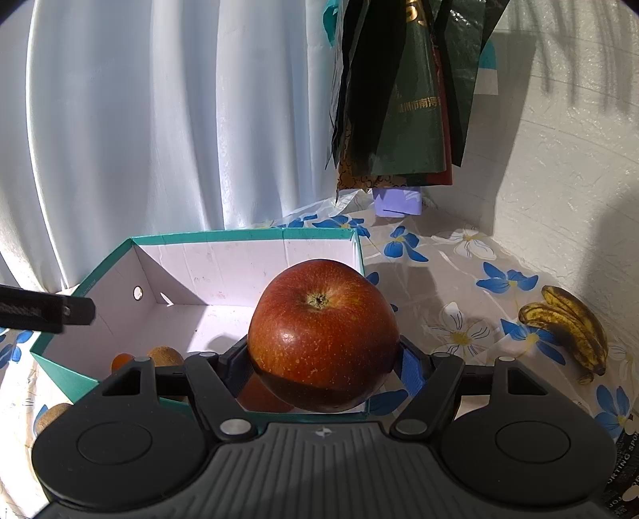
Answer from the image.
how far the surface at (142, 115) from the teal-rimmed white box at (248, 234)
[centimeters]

About 31.1 cm, straight-line.

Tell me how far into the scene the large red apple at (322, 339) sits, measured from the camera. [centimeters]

Somewhere near 9.8 cm.

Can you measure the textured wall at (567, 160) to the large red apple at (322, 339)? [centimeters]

It's about 45.3 cm.

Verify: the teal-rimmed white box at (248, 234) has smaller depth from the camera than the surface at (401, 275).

Yes.

